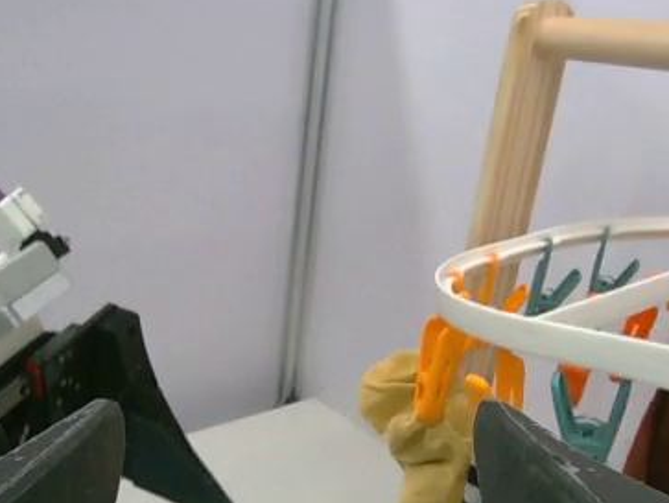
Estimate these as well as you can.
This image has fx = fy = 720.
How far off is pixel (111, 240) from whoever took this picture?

0.893 m

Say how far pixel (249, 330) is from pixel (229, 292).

0.078 m

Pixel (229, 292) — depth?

1.024 m

